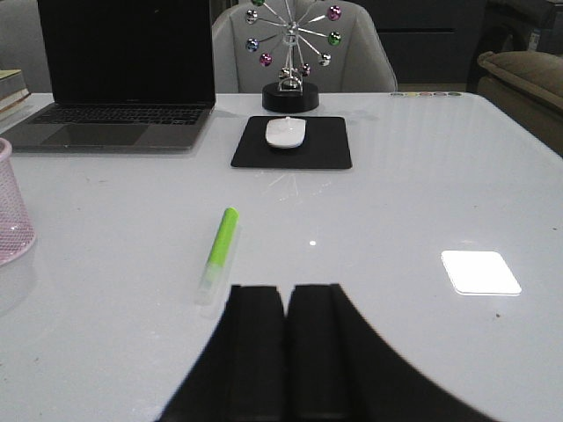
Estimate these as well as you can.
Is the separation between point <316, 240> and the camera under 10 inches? nope
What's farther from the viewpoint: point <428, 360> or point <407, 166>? point <407, 166>
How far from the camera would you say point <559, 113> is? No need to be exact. 47 inches
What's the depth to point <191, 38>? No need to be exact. 30 inches
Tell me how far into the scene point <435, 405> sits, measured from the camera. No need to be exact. 3 inches
